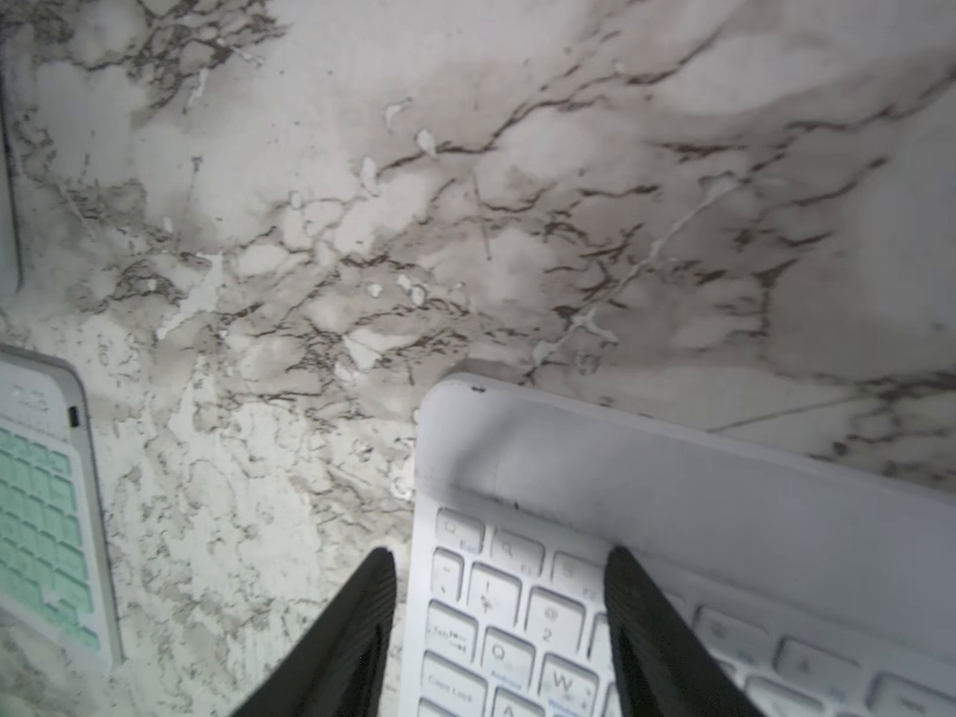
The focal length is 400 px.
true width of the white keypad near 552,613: 14 millimetres
